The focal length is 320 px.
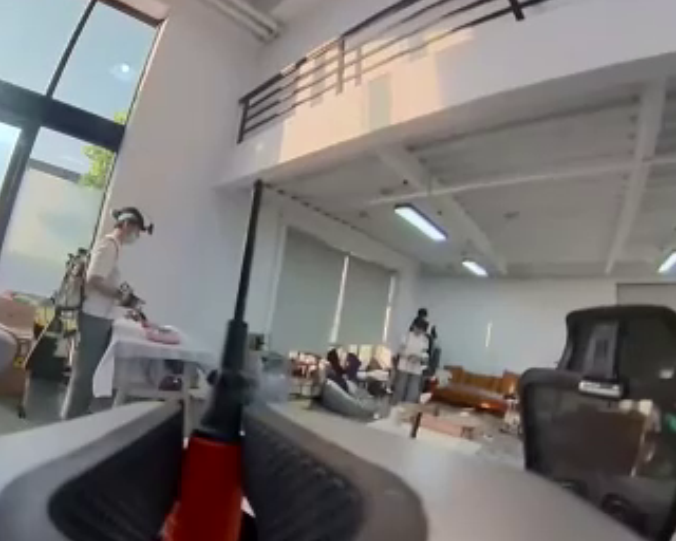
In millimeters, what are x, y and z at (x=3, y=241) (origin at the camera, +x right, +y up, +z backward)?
(-3075, 213, -1878)

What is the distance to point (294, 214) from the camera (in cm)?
443.5

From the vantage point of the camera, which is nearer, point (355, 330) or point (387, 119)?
point (387, 119)

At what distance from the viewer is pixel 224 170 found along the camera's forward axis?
3.40 m

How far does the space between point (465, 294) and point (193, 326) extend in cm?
441.8

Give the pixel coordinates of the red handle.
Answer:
[203, 516]

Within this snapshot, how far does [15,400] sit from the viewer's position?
145.7cm

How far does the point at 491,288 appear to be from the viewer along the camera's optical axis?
5.43 meters

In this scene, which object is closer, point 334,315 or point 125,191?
point 125,191

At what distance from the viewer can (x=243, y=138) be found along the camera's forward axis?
3570mm

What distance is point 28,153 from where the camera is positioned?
1997 mm

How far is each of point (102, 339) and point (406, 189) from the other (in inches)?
131.48

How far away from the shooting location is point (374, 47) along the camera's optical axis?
8.456 feet

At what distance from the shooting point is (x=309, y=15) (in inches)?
131.25

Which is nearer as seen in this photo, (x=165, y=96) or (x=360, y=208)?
(x=165, y=96)

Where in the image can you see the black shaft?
[243,286]

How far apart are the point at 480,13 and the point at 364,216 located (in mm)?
3111

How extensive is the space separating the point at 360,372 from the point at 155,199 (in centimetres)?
468.4

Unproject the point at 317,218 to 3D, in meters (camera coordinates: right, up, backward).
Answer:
(-0.279, 0.768, -4.788)
